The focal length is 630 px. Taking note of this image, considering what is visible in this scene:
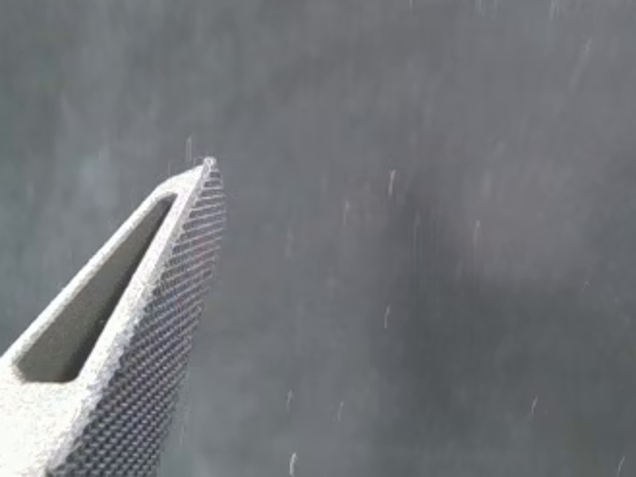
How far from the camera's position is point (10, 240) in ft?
0.698

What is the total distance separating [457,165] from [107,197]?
0.117 meters

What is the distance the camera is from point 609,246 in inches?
7.90

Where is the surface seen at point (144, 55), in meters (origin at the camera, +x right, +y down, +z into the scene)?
(-0.061, -0.066, 0.233)

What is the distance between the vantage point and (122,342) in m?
0.092

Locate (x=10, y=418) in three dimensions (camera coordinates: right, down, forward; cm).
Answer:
(-3.7, 2.2, 8.3)

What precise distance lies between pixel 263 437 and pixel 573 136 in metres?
0.145

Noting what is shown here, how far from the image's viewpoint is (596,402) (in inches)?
7.31

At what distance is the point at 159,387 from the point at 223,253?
0.108 meters

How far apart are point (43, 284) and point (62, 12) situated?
0.339 feet

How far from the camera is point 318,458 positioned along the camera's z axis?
0.612 ft

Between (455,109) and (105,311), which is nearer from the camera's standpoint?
(105,311)

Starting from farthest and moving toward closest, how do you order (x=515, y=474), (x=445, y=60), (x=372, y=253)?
(x=445, y=60) → (x=372, y=253) → (x=515, y=474)

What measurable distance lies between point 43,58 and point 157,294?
16.7 centimetres

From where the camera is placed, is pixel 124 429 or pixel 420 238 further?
pixel 420 238

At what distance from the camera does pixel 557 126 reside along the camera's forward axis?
0.707ft

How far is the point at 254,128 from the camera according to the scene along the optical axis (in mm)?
222

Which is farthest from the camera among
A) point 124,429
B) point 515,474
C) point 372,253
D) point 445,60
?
point 445,60

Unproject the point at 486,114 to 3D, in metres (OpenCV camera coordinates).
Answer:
(0.061, -0.044, 0.218)

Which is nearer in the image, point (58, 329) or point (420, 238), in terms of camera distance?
point (58, 329)

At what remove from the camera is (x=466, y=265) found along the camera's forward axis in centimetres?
20.2

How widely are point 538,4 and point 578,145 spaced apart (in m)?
0.062

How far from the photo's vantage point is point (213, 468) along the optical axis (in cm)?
18.8
